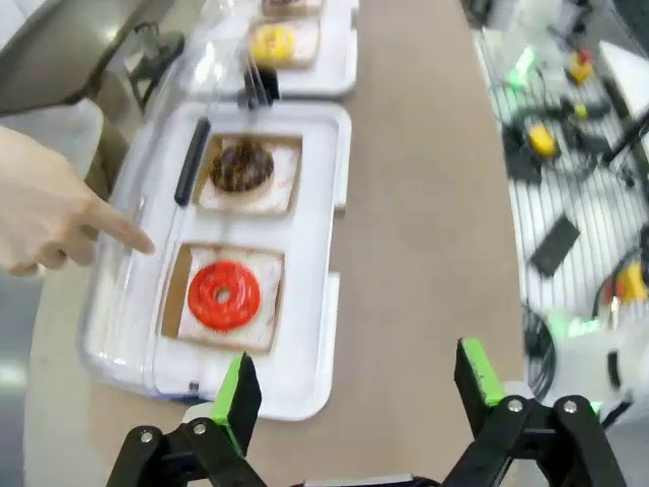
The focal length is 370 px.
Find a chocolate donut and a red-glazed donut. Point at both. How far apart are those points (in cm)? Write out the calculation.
Chocolate donut: pixel (244, 166), depth: about 50.1 cm
Red-glazed donut: pixel (228, 276), depth: about 44.4 cm
Offset in the image plane: about 14.9 cm
Depth offset = 50.1 - 44.4 = 5.7 cm
Total distance = sqrt(offset in the image plane^2 + depth offset^2) = sqrt(14.9^2 + 5.7^2) = 16.0 cm
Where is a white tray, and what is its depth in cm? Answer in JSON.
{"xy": [125, 347], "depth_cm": 28.6}
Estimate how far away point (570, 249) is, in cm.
61.3
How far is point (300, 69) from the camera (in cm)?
59.8
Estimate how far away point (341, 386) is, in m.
0.428
